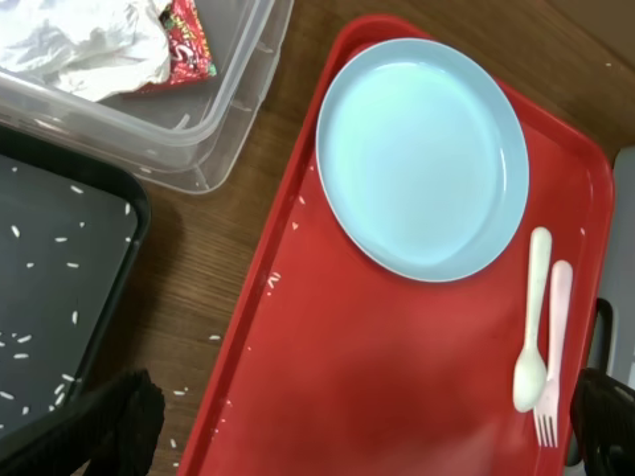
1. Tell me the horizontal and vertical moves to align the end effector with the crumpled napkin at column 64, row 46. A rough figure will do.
Left by 162 mm, up by 65 mm
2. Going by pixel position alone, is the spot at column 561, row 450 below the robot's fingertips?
Yes
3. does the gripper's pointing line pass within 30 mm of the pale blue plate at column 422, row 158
No
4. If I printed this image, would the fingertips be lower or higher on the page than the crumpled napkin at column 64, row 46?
Lower
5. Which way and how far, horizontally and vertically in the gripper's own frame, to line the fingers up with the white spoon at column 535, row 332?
Right by 145 mm, down by 162 mm
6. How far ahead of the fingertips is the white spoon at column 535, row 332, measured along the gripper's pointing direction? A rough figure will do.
226 mm
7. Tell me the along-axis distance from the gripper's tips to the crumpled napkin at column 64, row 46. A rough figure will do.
180 mm
